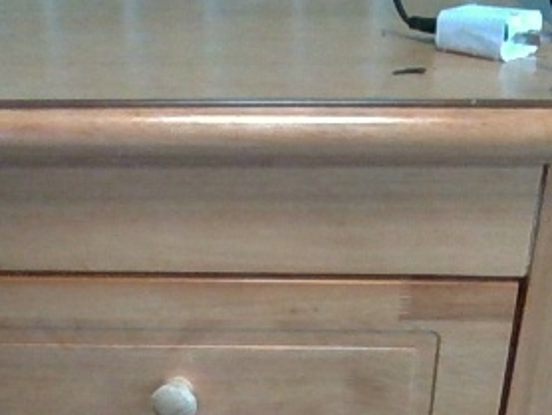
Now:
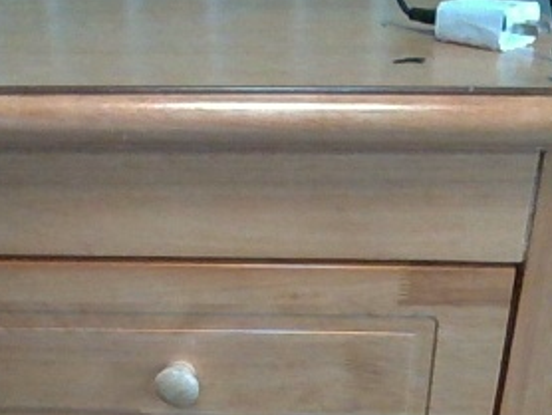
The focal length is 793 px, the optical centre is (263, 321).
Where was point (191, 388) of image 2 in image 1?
[189, 404]
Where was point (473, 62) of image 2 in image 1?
[475, 73]
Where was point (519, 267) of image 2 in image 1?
[522, 281]
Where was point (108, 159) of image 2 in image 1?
[103, 174]
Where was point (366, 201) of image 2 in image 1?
[366, 215]
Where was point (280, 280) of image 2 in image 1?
[279, 296]
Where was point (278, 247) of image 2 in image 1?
[277, 262]
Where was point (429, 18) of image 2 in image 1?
[430, 27]
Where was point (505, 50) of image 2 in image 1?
[507, 60]
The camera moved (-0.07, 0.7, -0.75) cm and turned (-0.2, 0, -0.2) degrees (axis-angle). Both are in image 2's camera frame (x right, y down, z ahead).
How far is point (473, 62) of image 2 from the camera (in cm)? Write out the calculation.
In image 1: (475, 73)
Lens distortion: small
Without the rotation = (475, 73) rotated by (0.2, 0, 0.2) degrees = (476, 71)
Disparity in y = 71 - 62 = 9 px, too small to triangulate
Depth ≈ 40.8 cm
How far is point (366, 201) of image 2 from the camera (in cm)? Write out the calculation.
In image 1: (366, 215)
Lens distortion: small
Without the rotation = (366, 215) rotated by (0.2, 0, 0.2) degrees = (366, 213)
Disparity in y = 213 - 201 = 12 px
Pixels from centre = 213 - 321 = -108 px
Depth = (focal length × move down - pixels from centre × move ahead) / disparity = (793 × 0.7 - (-108) × (-0.75)) / 12 = (555.1 - 81) / 12 = 474.1 / 12 = 39.5 cm
